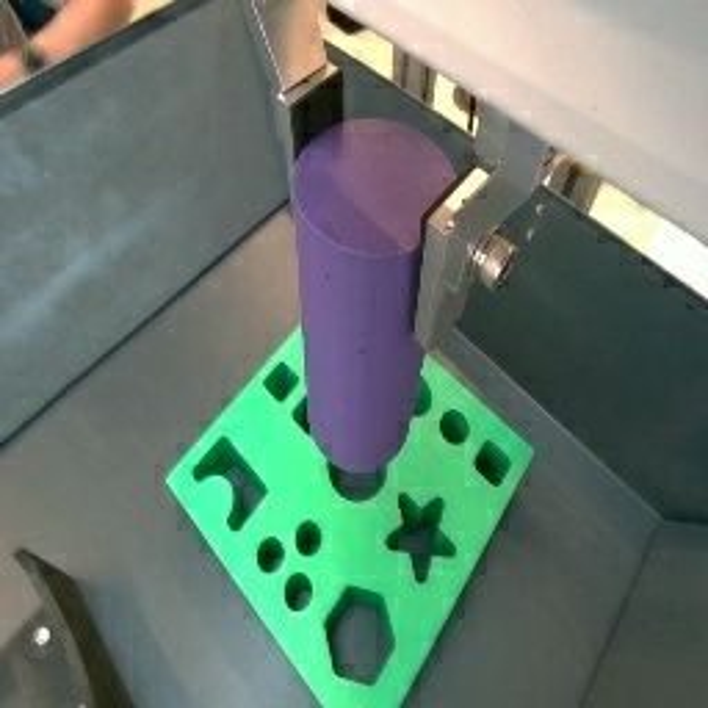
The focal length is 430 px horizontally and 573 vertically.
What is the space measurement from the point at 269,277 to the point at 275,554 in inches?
10.51

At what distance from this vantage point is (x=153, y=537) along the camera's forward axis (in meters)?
0.40

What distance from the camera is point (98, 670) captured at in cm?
31.9

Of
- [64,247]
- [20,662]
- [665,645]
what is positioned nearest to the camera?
[665,645]

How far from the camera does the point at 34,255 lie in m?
0.41

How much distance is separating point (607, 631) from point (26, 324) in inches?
22.67

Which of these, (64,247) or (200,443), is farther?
(64,247)

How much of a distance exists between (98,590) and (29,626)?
54mm

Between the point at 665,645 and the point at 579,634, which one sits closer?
the point at 665,645

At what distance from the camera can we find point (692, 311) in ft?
0.99

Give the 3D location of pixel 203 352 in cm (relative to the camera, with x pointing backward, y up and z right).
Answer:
(-48.9, 0.1, -16.2)

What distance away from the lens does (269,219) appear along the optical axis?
585 mm

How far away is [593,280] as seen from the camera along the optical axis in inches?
13.61

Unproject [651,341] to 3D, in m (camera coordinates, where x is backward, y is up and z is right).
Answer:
(-0.332, 0.007, 0.237)

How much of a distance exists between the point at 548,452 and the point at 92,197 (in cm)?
49.7

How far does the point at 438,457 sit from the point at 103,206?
38.4cm

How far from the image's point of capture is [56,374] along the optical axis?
0.46m

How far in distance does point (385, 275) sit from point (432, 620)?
0.860 feet

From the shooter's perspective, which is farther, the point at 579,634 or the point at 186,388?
the point at 186,388

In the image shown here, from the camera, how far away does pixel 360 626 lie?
35.2cm

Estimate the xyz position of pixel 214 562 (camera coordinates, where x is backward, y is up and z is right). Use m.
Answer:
(-0.387, -0.141, -0.119)

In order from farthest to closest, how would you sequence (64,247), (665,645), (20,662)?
(64,247), (20,662), (665,645)

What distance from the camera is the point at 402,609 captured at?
322 millimetres
